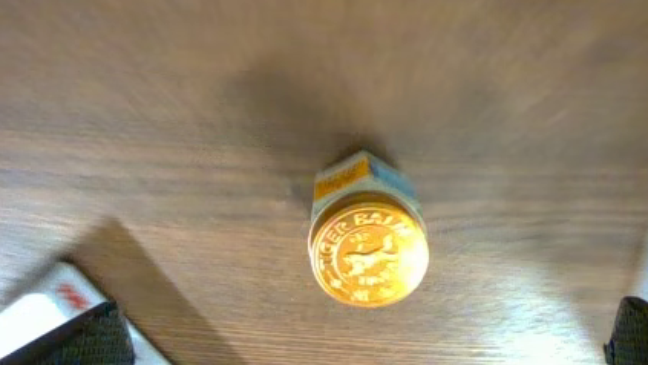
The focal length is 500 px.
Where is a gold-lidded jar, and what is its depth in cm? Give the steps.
Position in the image: (368, 243)
Endpoints: (308, 244), (420, 216)
Size in the image = sqrt((420 - 308)**2 + (244 - 216)**2) = 115 px
Physical size ~ 4.1 cm
Distance from the camera = focal length * physical size / size in the image = 500 * 4.1 / 115 = 17.8 cm
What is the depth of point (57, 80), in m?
0.200
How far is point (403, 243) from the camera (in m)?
0.172
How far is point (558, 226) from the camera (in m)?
0.233
